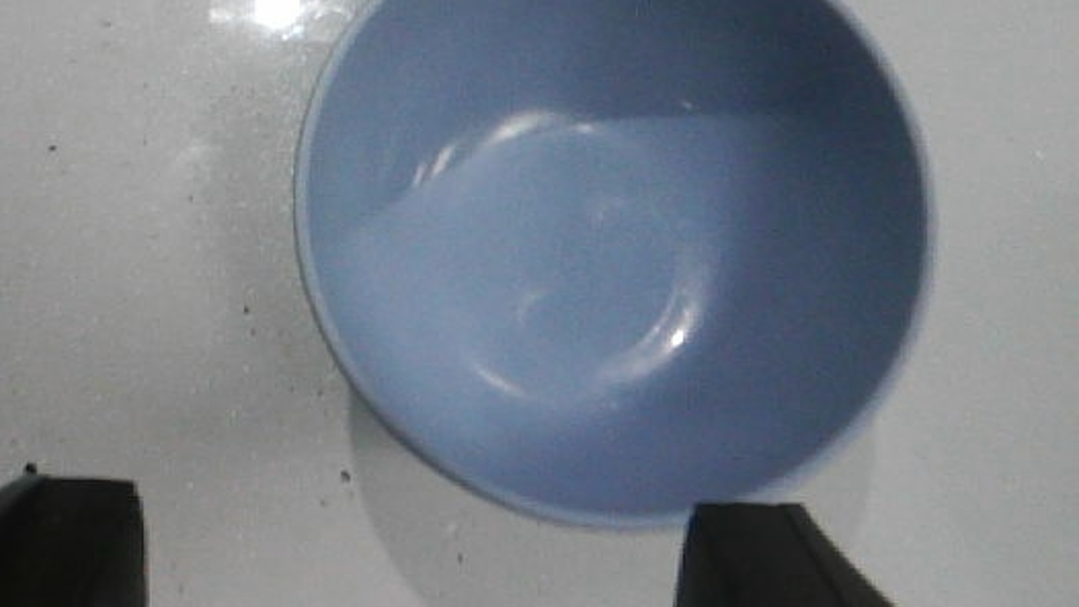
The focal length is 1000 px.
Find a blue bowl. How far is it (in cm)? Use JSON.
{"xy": [612, 204], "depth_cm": 26.7}
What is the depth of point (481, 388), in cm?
26.1
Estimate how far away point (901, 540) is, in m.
0.257
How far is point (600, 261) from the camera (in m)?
0.265
